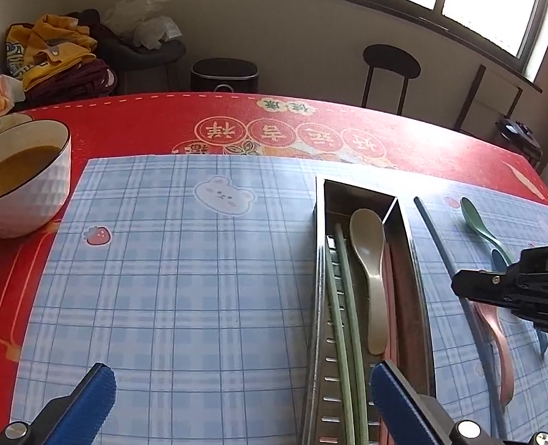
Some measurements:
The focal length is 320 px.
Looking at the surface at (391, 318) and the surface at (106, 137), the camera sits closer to the surface at (391, 318).
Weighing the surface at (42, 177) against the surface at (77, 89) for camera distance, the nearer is the surface at (42, 177).
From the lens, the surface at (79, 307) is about 21.9 centimeters away.
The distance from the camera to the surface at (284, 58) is 114.0 centimeters.
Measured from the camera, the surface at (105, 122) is 42.6 centimeters away.
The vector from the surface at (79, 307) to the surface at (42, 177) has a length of 12.3 centimeters.
